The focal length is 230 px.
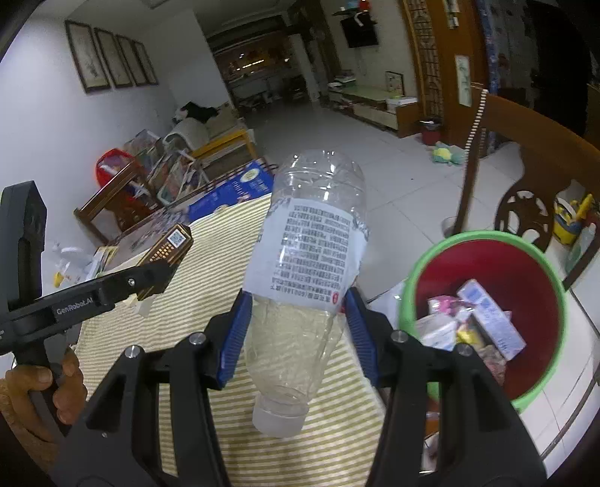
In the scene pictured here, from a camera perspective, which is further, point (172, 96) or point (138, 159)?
point (172, 96)

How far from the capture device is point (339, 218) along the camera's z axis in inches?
4.38

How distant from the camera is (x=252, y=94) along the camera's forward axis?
4.868 meters

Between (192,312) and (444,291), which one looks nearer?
(444,291)

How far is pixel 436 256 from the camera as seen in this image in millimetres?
260

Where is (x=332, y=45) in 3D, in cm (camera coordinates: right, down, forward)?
(58.2, -318.2, 287.9)

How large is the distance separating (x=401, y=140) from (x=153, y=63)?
3.428m

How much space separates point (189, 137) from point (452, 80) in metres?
2.606

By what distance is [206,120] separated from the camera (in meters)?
2.949

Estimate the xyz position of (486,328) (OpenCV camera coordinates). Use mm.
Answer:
(271, 134, 228)

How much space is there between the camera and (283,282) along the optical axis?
10.2 centimetres

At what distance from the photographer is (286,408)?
10.5 centimetres

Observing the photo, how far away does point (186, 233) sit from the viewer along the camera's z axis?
18.4 cm

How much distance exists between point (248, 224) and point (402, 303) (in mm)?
363

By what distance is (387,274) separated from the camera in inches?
45.05

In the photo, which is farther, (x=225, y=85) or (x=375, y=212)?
(x=225, y=85)

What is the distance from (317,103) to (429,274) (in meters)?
4.817
